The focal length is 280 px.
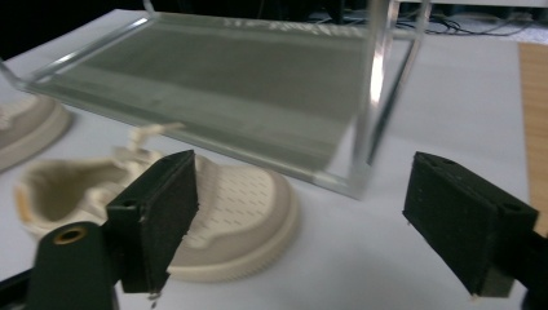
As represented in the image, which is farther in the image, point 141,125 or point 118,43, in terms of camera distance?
point 118,43

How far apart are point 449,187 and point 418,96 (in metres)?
0.23

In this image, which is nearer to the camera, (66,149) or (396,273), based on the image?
(396,273)

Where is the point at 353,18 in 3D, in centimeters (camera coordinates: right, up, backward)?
(50.3, 85.6, -175.9)

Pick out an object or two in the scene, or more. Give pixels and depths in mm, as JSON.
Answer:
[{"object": "shoe", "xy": [213, 213], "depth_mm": 157}]

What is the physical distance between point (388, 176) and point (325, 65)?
174 millimetres

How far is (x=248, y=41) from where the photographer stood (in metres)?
0.40

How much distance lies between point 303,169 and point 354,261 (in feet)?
0.25

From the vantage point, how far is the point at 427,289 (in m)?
0.15

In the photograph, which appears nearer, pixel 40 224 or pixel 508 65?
pixel 40 224

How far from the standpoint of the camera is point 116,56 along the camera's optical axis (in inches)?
16.98

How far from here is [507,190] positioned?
18.9 centimetres

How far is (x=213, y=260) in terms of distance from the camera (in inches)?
6.17

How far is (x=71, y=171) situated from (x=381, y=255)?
199mm

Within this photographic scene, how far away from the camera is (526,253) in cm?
6.3

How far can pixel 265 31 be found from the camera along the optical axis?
42.0 cm

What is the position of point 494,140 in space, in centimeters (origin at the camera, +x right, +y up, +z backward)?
(17.6, 1.2, -22.2)

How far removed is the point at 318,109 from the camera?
0.896 ft
